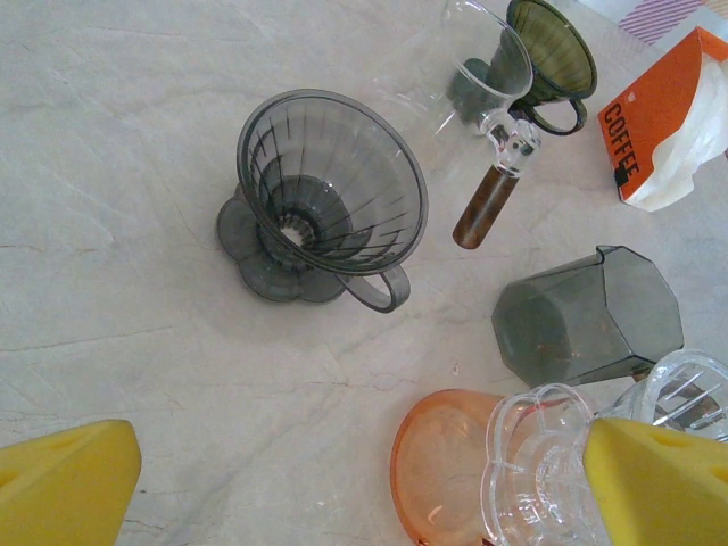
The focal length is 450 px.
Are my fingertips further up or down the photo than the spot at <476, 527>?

Up.

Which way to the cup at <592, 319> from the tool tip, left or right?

Right.

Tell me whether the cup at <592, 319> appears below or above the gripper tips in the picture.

Above.

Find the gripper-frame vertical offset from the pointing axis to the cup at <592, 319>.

Down: 7.6 cm.

